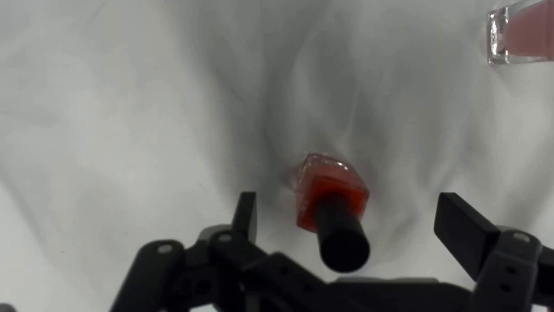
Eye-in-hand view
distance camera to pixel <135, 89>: 18.2 cm
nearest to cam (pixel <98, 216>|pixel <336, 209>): Pixel <336, 209>
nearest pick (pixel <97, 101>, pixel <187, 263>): Pixel <187, 263>
